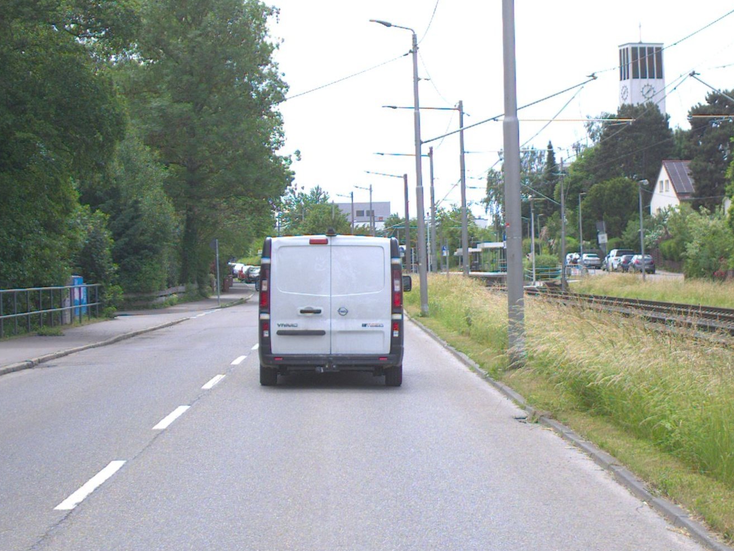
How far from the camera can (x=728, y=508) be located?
11.7 m

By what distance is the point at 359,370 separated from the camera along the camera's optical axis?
23322 mm

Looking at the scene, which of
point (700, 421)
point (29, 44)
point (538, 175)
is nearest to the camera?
point (700, 421)

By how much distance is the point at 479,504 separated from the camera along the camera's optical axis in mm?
12449

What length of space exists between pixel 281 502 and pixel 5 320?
117ft

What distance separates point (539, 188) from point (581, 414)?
7286mm

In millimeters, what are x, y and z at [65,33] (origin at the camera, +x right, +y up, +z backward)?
(-7989, 6371, -50690)

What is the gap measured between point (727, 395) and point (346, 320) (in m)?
9.42

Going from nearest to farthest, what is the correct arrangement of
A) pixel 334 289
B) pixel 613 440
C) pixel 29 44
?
pixel 613 440, pixel 334 289, pixel 29 44

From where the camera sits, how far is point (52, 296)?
52.9 metres

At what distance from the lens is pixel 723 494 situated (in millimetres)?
12479

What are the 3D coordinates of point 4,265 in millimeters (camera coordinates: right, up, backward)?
(-8905, 253, -46992)

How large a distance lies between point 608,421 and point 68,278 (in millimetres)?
36573

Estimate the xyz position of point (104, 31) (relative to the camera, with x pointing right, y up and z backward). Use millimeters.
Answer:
(-6596, 6088, -48086)

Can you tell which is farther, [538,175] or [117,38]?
[117,38]

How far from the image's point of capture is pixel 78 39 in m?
50.5

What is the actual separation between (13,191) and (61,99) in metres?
2.53

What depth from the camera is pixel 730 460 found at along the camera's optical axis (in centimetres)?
1347

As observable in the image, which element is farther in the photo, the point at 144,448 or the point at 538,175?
the point at 538,175

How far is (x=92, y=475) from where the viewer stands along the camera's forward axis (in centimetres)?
1432

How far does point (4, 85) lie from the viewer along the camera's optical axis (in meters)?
45.4

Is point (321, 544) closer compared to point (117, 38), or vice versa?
point (321, 544)

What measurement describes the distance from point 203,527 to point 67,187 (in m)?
43.3
